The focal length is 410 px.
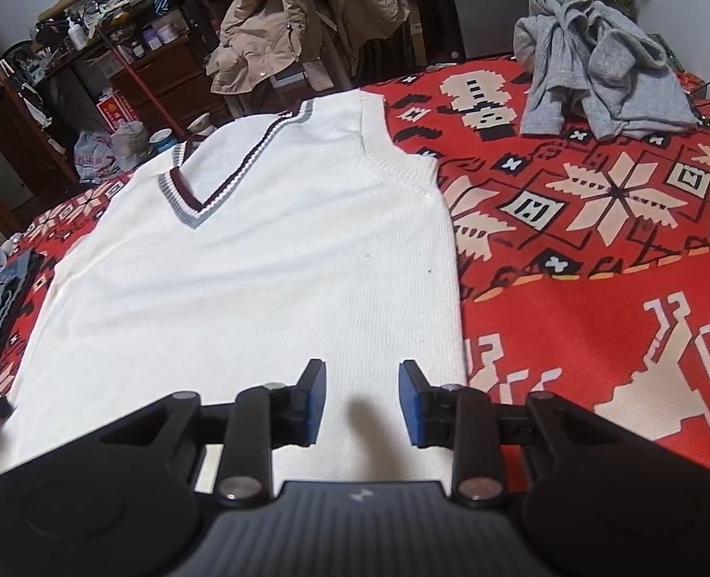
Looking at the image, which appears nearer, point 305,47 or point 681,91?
point 681,91

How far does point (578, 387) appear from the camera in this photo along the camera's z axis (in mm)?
164

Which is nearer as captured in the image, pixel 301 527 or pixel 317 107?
pixel 301 527

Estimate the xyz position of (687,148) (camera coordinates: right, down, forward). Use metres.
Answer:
(0.256, -0.105, 0.222)

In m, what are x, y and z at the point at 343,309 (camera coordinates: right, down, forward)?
(-0.006, 0.012, 0.229)

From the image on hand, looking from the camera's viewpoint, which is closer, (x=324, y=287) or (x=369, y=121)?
(x=324, y=287)

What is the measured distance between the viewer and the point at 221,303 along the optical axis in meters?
0.266

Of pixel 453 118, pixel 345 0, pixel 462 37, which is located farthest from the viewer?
pixel 462 37

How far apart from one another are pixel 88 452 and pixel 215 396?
170mm

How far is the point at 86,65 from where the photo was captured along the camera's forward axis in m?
1.621

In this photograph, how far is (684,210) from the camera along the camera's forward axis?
19.4cm

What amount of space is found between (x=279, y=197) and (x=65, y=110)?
246.1cm

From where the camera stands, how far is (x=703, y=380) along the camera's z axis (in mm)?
138

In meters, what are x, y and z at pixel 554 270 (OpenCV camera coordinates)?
(0.110, -0.009, 0.206)

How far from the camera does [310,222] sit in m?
0.285

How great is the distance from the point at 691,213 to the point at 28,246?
2.674 feet

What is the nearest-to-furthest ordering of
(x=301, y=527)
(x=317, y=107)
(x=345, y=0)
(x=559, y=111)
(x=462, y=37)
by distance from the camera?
(x=301, y=527)
(x=559, y=111)
(x=317, y=107)
(x=345, y=0)
(x=462, y=37)

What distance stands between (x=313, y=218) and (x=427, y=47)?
1.443m

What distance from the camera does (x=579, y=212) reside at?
8.87 inches

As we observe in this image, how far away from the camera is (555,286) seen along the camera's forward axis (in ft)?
0.654

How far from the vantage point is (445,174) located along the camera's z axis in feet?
0.908

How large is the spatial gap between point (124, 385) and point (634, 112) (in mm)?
428

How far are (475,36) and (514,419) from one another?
1.522m
